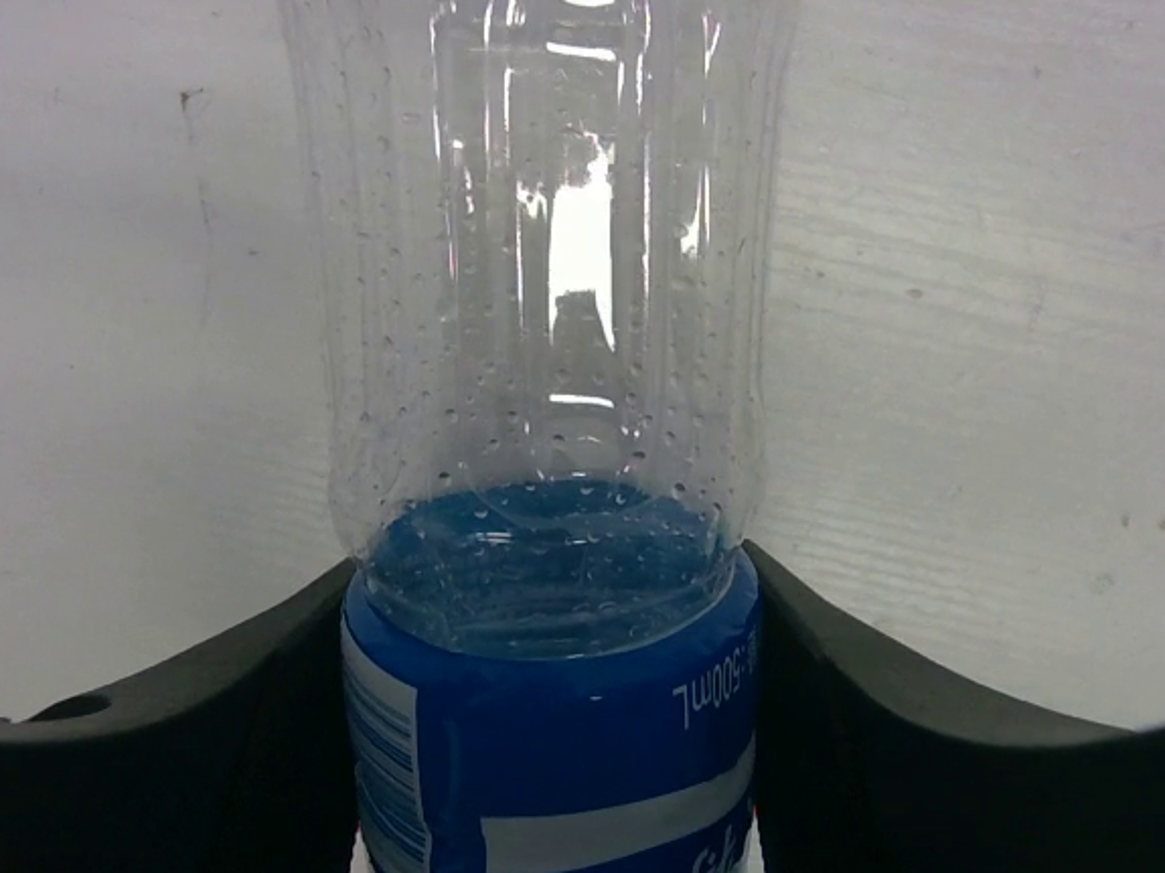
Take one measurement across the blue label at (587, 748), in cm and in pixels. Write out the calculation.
Physical size ~ 5.2 cm
Edge pixels: (355, 748), (752, 748)
Size in the image = 752 - 355 = 397 px
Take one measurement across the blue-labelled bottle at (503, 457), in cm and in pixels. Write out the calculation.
Physical size ~ 8.5 cm
Edge pixels: (333, 457), (760, 457)
Size in the image = 760 - 333 = 427 px
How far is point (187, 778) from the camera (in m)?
0.069
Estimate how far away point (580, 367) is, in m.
0.151
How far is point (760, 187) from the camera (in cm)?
14.4
